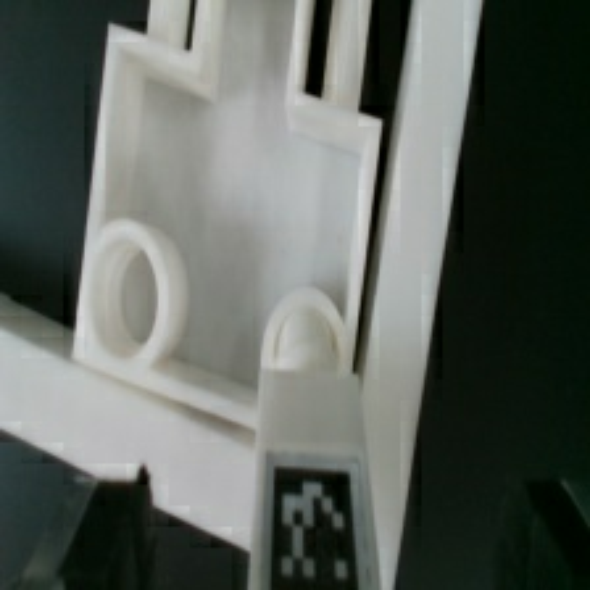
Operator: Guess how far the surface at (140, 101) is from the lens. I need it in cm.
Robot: It's 17.8 cm away.
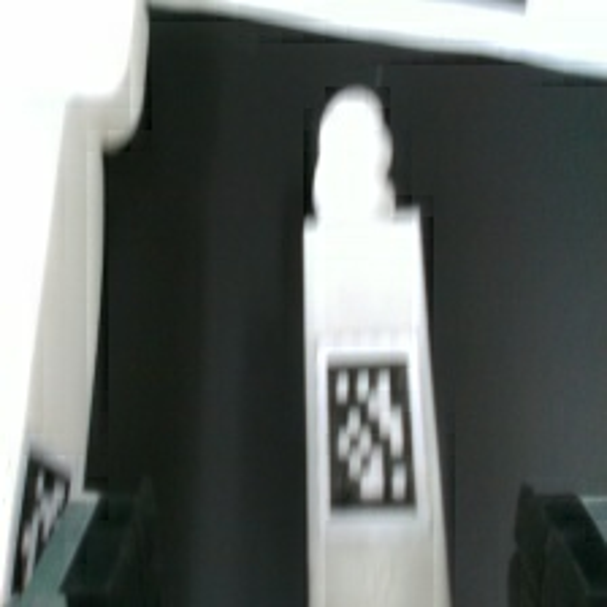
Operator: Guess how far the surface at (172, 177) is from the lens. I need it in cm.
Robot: It's 15.0 cm away.
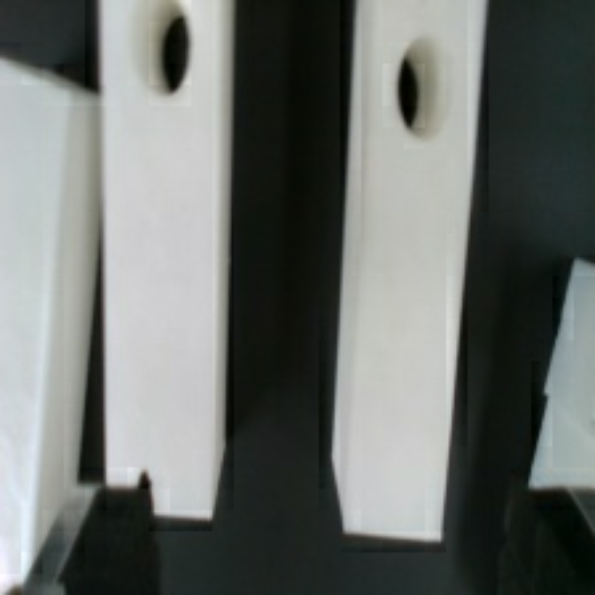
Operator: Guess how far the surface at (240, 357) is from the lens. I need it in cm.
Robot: It's 15.2 cm away.
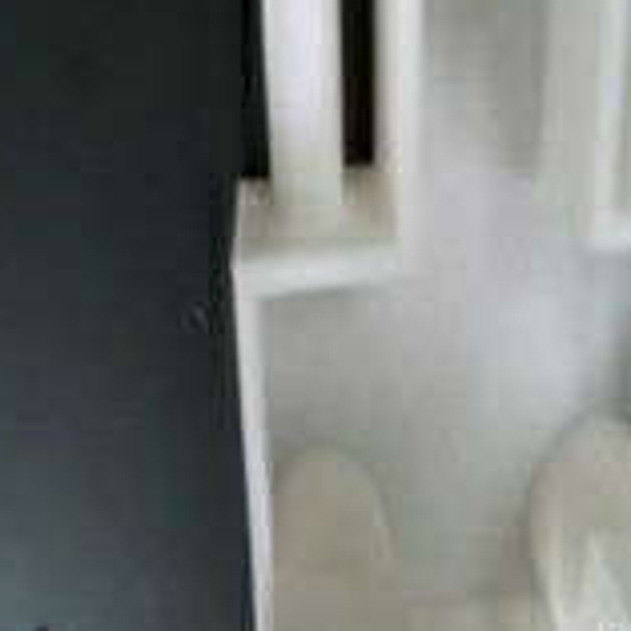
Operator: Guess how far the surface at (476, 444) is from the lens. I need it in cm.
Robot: It's 16.3 cm away.
